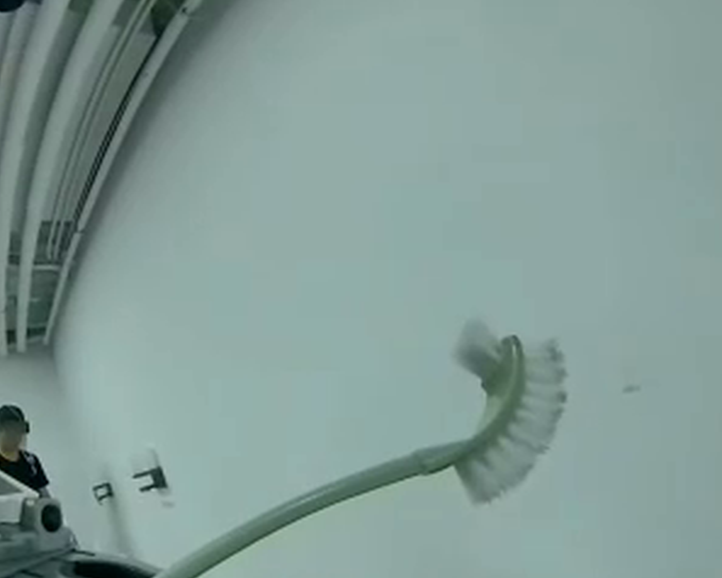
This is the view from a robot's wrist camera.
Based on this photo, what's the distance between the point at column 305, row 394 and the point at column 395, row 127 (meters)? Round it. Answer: About 0.57m.
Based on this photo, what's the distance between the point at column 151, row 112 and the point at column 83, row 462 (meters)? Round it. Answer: About 2.48m.
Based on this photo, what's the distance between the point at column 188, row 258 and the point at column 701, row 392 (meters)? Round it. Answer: About 1.26m.
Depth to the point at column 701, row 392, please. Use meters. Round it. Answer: Roughly 0.36m from the viewpoint.
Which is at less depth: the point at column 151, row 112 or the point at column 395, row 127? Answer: Closer: the point at column 395, row 127
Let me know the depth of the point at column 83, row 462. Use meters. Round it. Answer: The point at column 83, row 462 sits about 2.20m away.
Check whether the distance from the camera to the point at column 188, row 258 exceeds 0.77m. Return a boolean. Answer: True
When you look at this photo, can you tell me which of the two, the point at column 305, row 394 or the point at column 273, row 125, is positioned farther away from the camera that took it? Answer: The point at column 273, row 125 is further away.
